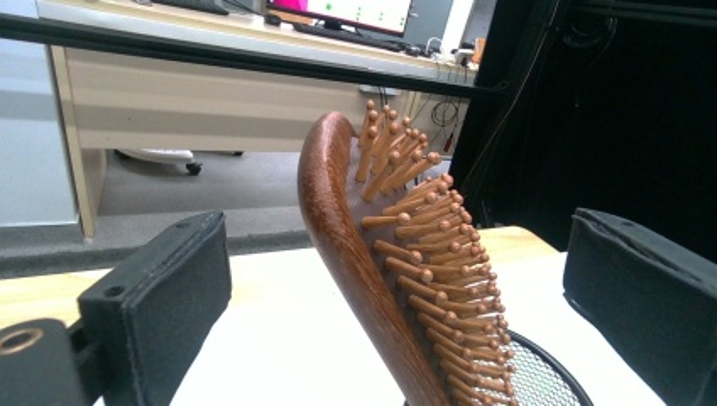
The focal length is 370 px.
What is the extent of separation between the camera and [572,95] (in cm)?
128.7

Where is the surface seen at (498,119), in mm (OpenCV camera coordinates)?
(495, -298, 1305)

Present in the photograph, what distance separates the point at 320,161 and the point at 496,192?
1.50 m

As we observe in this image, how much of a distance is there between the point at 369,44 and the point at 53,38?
102.6 centimetres

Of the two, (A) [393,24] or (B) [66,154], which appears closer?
(B) [66,154]

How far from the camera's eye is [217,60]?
2.772 feet

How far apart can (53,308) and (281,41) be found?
1053mm

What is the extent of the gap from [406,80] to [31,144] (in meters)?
1.08

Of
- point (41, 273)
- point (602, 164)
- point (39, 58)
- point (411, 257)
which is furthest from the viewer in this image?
point (602, 164)

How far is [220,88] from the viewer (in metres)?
1.19

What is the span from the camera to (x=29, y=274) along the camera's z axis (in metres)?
1.06

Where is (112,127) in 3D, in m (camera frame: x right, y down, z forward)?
(-0.756, -0.231, 1.116)

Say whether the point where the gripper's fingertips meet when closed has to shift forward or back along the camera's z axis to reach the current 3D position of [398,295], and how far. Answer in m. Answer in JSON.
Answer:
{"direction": "back", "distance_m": 0.021}

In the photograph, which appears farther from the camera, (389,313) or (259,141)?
(259,141)

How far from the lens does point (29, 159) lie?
102.4 cm

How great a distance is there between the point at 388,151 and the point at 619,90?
138.5cm

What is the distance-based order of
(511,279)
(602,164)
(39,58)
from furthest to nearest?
(602,164), (39,58), (511,279)

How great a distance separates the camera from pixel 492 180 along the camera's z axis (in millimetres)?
1421

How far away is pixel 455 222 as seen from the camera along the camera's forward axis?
100 millimetres

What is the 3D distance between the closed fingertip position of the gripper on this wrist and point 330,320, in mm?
227

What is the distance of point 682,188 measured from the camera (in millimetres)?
1029

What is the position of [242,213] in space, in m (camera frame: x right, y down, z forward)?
(-0.487, 0.046, 1.537)

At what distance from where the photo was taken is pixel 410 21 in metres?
1.67

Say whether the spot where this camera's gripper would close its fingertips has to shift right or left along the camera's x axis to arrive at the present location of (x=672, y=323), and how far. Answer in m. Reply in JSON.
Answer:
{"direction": "right", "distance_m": 0.048}

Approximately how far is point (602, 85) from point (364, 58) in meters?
0.80

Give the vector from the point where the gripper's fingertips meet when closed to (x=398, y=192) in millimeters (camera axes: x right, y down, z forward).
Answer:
(1, -10, -15)
